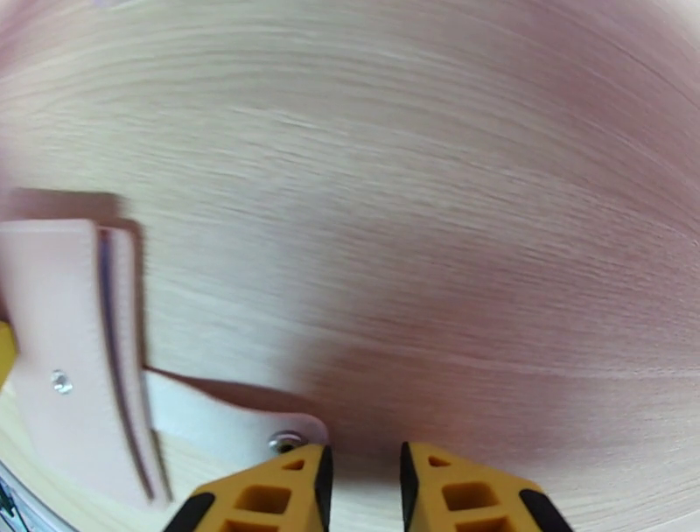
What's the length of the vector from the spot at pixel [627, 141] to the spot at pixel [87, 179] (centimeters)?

15.6

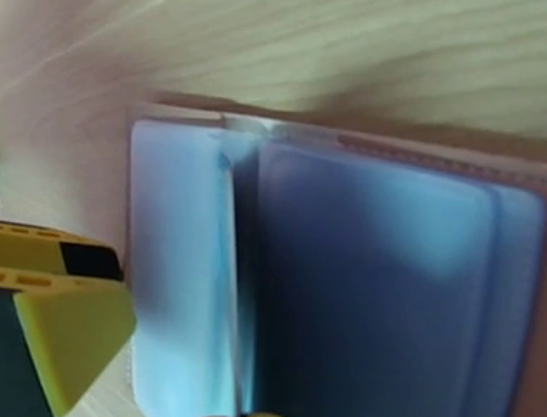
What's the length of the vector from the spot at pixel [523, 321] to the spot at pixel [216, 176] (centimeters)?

8.4

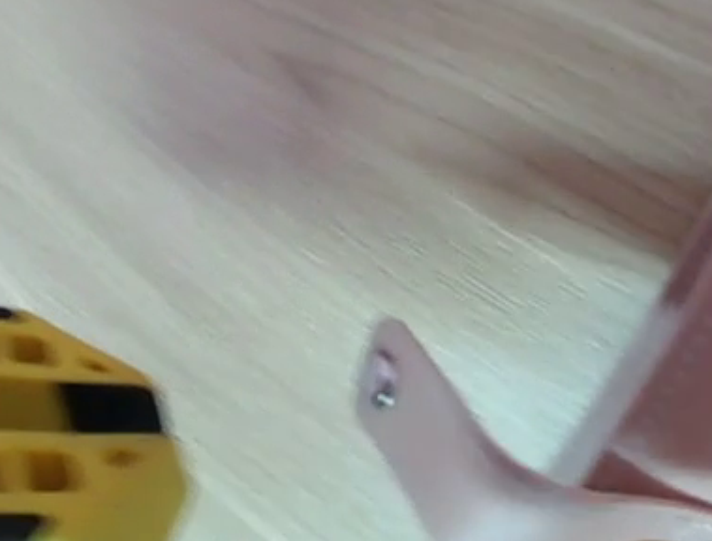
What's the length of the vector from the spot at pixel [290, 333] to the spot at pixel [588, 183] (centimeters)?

9.6

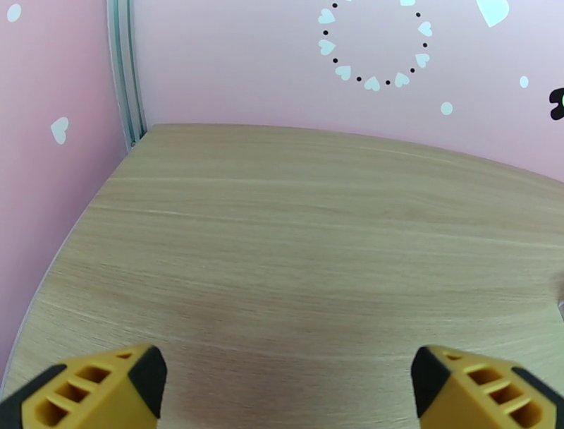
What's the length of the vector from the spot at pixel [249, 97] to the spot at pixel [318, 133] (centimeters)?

11.6

